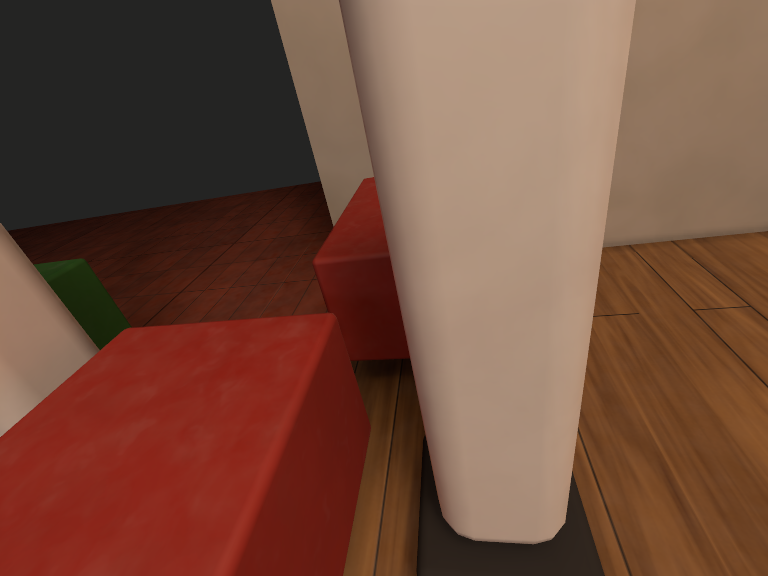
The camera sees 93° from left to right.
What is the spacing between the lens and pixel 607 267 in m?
1.217

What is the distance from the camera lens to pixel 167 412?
1.373 feet

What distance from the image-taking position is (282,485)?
34.8 centimetres

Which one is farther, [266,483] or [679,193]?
[679,193]

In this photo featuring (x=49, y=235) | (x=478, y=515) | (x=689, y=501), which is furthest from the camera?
(x=49, y=235)

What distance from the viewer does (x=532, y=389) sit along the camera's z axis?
0.342 meters

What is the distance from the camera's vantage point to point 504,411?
0.363 metres

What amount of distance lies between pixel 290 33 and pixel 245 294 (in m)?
0.954

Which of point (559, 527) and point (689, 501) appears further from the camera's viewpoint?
point (689, 501)

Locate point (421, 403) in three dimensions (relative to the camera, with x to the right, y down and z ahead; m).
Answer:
(0.042, 0.129, 0.408)

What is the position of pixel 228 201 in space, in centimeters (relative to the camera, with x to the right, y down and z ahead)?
(-127.9, -71.1, 299.5)

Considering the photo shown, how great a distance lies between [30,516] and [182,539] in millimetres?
171

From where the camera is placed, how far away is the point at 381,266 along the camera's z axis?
0.686 m

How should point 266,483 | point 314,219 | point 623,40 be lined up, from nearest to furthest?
point 623,40 < point 266,483 < point 314,219

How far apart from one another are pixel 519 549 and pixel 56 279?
1173 millimetres

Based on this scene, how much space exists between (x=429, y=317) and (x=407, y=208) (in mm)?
100

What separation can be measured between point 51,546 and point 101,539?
0.149 ft

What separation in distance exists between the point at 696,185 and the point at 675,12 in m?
0.511

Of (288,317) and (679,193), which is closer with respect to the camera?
(288,317)

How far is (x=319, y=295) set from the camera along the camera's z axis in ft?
4.618

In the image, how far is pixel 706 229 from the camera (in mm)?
1245

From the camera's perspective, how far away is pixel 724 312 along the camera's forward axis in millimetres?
949

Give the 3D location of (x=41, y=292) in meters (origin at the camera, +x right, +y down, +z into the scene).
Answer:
(-0.532, 0.007, 0.566)
